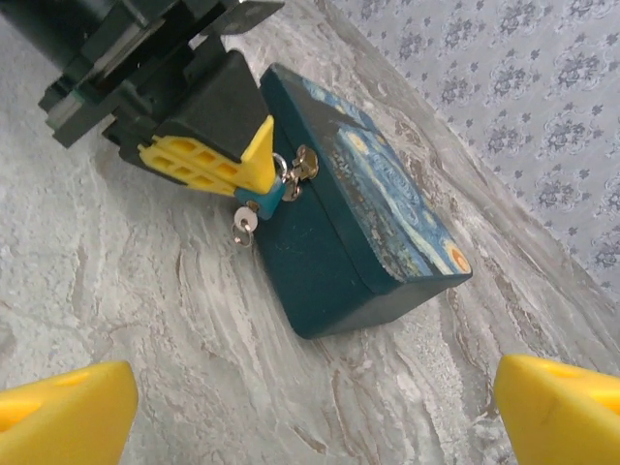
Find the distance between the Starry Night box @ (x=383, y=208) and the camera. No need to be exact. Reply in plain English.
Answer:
That's 23 cm.
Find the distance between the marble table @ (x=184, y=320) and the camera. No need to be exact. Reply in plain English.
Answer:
That's 23 cm.
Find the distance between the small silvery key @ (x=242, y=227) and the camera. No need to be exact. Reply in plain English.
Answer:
That's 20 cm.
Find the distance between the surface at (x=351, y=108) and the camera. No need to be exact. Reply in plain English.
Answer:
That's 30 cm.
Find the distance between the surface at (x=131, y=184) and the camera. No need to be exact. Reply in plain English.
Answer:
That's 27 cm.
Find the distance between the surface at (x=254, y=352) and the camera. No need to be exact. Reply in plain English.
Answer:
That's 24 cm.
